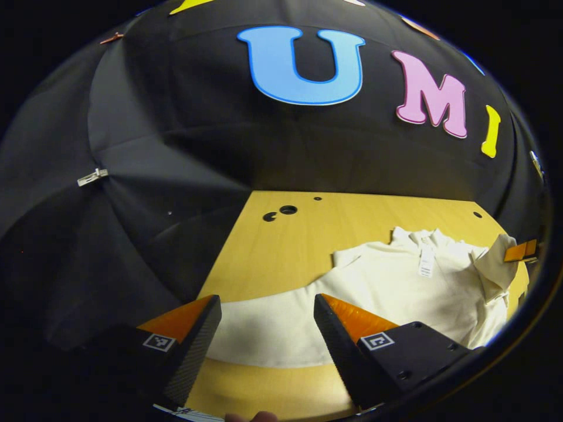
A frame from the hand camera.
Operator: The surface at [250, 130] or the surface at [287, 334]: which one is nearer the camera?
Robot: surface at [287, 334]
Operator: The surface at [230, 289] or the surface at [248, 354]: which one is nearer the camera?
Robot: surface at [248, 354]
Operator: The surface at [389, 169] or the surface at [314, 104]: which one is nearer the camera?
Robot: surface at [314, 104]
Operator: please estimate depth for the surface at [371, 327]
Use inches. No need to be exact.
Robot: 3
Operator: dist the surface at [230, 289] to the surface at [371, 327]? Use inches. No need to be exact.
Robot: 11
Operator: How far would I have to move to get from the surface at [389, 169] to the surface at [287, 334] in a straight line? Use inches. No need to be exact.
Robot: 24
